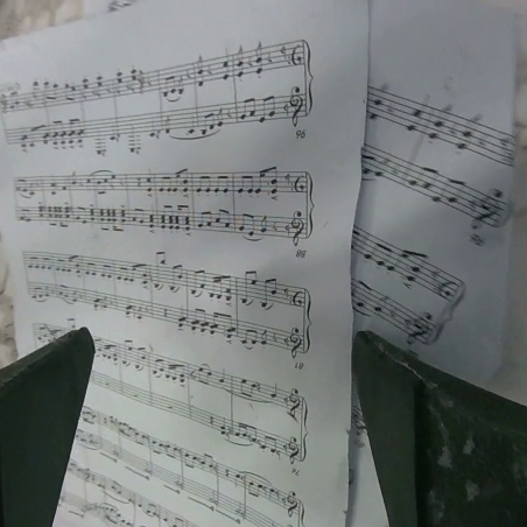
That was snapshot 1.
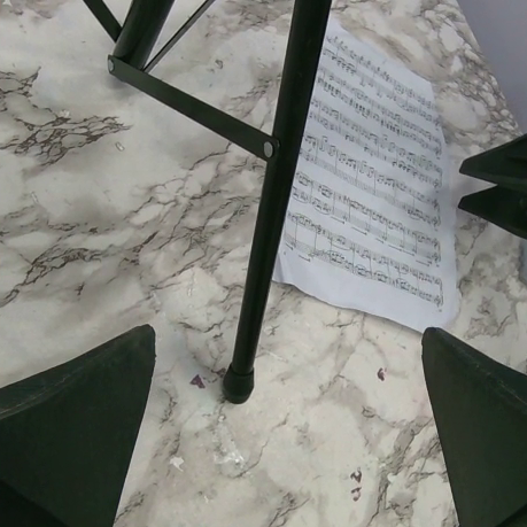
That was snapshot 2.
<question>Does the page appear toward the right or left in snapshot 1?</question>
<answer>left</answer>
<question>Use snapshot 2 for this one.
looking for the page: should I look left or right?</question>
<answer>right</answer>
